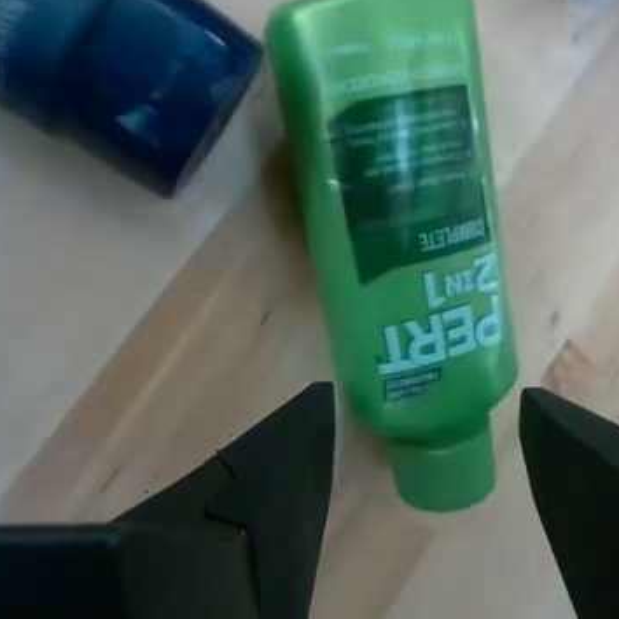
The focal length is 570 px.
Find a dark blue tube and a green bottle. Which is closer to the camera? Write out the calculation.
Dark blue tube: at (58, 60), depth ≈ 7.3 cm
Green bottle: at (399, 217), depth ≈ 9.5 cm
Comparison: 7.3 < 9.5
Closer: dark blue tube
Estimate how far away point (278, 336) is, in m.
0.116
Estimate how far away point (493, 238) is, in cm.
10.5
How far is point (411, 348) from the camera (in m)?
0.101
